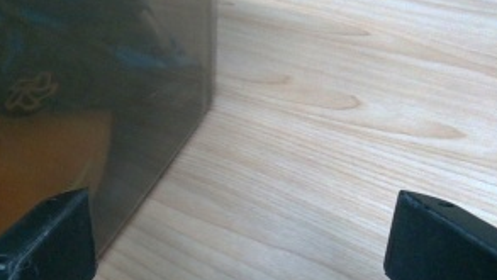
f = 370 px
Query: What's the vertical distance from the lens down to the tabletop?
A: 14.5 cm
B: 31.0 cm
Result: A
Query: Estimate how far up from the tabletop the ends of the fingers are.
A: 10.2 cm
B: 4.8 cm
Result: B
